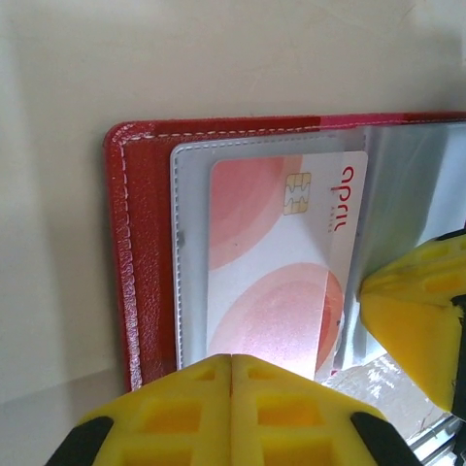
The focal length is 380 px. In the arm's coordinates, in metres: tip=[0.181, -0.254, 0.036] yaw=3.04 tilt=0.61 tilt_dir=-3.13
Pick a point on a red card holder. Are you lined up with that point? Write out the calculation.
Red card holder: at (140, 146)
Where the gripper would land if lowered vertically: (206, 349)
Offset right in the image ≈ -0.012 m
Offset up in the image ≈ 0.055 m
Image right, in the arm's axes = (cos(yaw), sin(yaw)) = (cos(3.04), sin(3.04)) = (-0.995, 0.101)
Image up, in the arm's axes = (-sin(yaw), cos(yaw)) = (-0.101, -0.995)
Move = offset right × image right + offset up × image up = -0.012 × (-0.995, 0.101) + 0.055 × (-0.101, -0.995) = (0.006, -0.056) m
Goal = tip + move = (0.181, -0.254) + (0.006, -0.056) = (0.187, -0.310) m
Distance to move = √(0.006² + (-0.056)²) = 0.056 m
Lined up (within 0.02 m)? 0.056 ≥ 0.02, so no
